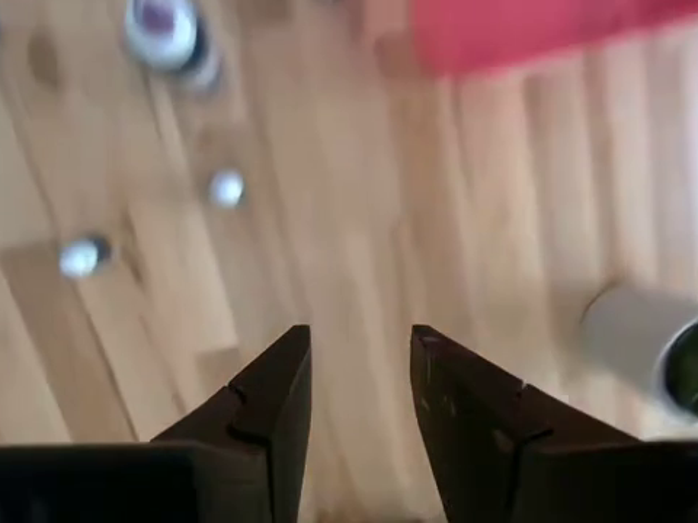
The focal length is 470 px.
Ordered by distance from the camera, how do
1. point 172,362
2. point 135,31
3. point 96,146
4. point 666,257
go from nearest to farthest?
point 135,31 → point 96,146 → point 172,362 → point 666,257

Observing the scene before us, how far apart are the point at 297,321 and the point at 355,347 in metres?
0.047

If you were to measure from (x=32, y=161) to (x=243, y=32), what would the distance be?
0.152 metres

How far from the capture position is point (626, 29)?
1.062ft

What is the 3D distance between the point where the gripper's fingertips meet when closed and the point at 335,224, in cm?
21.3

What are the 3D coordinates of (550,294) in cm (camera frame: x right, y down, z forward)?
(14.8, 2.4, 35.6)

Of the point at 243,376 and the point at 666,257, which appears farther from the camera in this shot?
the point at 666,257

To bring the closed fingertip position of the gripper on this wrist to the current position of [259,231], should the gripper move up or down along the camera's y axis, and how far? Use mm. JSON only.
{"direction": "up", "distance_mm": 39}

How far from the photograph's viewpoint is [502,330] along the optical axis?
0.355 metres

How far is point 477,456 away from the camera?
0.072m

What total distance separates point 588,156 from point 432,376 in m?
0.306

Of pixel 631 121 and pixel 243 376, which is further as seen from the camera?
pixel 631 121

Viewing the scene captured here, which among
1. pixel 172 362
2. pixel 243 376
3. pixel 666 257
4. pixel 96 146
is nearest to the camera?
pixel 243 376

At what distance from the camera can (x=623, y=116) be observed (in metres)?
0.336

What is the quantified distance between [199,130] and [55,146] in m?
0.088

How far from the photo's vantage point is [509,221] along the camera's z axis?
13.29 inches

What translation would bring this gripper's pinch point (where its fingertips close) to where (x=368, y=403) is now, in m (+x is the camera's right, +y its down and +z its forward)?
(0.010, 0.086, 0.239)

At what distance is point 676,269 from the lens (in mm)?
365

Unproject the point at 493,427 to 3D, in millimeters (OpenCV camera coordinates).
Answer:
(20, 23, 66)

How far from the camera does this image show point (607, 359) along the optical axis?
1.126ft

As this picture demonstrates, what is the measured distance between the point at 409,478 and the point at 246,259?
213 mm

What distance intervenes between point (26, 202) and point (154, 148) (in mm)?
87

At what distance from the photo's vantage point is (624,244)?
1.171 ft

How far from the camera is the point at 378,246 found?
32.6cm

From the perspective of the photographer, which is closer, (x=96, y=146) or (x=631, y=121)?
(x=96, y=146)

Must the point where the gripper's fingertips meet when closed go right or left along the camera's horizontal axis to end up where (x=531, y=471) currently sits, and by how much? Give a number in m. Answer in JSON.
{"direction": "right", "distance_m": 0.018}

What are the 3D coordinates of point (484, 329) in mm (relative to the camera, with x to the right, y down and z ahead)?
(99, 50, 352)
